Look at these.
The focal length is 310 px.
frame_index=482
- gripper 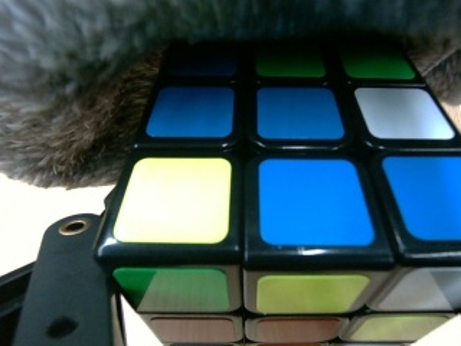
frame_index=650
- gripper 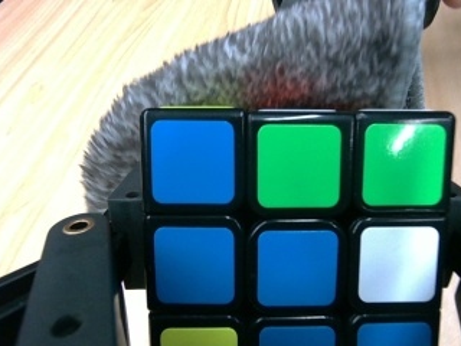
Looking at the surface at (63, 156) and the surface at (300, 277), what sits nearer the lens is the surface at (300, 277).
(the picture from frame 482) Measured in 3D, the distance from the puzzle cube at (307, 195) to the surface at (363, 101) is 2.8 cm.
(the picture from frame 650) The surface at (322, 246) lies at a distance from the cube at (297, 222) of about 0.8 cm.
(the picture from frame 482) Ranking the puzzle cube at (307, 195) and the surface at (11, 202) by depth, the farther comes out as the surface at (11, 202).
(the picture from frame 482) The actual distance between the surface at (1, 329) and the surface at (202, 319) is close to 4.1 cm.
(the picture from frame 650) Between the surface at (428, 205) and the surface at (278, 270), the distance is 3.5 cm.
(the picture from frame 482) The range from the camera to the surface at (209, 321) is 7.4 cm.
